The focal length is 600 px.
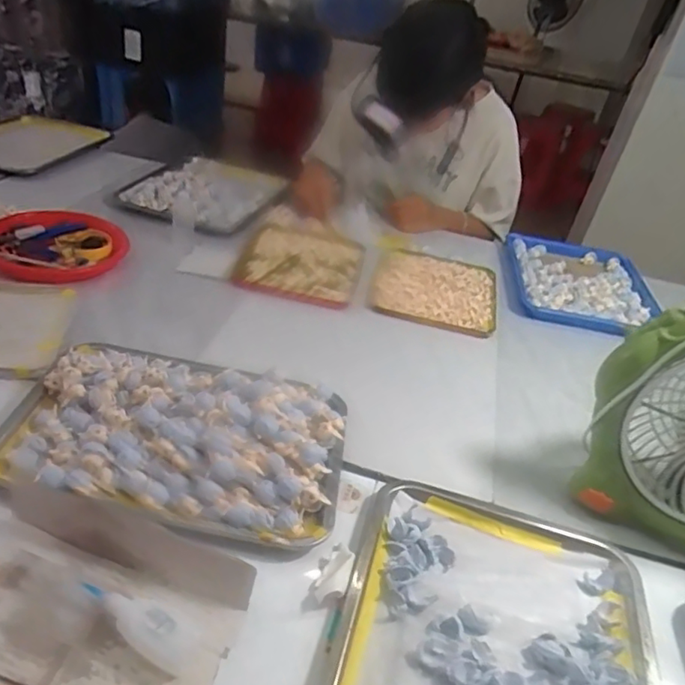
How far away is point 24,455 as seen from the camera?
555 mm

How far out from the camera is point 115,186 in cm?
118.7

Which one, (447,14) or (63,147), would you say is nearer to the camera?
(447,14)

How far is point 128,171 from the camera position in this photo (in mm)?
1258

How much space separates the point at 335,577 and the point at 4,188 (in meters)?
1.09

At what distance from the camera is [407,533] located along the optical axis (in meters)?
0.57

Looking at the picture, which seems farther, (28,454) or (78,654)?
(28,454)

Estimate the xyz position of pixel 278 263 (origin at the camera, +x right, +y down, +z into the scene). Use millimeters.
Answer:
(-114, -131, 1066)

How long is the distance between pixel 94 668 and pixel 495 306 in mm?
852

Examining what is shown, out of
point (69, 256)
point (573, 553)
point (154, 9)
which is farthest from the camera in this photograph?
point (154, 9)

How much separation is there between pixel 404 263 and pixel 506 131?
389 mm

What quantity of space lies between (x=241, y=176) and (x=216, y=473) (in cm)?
89.8

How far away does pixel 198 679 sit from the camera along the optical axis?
0.42 metres

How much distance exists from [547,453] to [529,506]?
0.12 meters

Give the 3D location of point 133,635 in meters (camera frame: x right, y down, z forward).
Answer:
(-0.158, 0.222, 0.413)

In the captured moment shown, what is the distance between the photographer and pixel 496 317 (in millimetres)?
1038

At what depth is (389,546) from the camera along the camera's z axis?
55.9 cm

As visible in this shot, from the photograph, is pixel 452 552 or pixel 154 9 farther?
pixel 154 9

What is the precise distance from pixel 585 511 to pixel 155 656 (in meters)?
0.48

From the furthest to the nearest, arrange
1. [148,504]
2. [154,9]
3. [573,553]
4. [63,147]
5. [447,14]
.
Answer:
[154,9] > [63,147] > [447,14] > [573,553] > [148,504]

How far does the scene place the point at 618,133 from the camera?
260.4cm

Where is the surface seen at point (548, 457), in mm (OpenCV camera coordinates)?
(252, 145, 747)

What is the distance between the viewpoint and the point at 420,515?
60.5cm
